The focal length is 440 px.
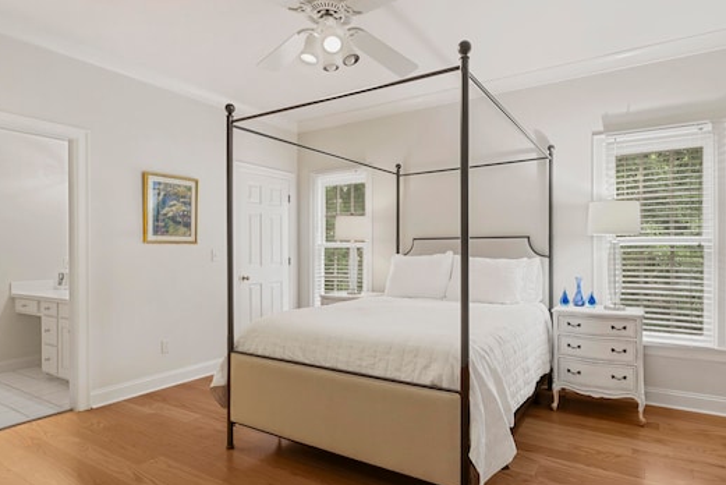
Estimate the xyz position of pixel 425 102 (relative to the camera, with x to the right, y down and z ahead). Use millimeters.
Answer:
(646, -1416, 4448)

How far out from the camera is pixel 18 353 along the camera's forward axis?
4.81 meters

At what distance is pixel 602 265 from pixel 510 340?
1.56 meters

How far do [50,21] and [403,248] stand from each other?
10.8ft

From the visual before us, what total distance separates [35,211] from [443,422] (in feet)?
16.8

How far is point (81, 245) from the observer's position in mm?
3508

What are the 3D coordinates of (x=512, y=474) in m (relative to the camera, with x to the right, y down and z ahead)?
(0.82, 1.27, 2.31)

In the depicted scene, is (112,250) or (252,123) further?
(252,123)

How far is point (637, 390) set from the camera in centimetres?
294

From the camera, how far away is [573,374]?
3.14m

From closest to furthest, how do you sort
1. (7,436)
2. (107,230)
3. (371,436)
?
(371,436), (7,436), (107,230)

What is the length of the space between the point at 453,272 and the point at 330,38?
7.21 feet

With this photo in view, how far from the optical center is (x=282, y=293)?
531cm

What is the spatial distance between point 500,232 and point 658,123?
1.49m

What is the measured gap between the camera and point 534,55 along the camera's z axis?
338 cm

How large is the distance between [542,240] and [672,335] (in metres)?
1.22

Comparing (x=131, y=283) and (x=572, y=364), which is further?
(x=131, y=283)

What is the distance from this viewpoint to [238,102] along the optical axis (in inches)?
185

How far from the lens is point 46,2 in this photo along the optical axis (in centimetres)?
289

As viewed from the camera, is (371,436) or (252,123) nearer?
(371,436)

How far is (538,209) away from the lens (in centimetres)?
381

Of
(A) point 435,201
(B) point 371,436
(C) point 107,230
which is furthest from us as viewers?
(A) point 435,201

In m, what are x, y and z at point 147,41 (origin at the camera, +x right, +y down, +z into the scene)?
(-1.57, -1.47, 3.36)
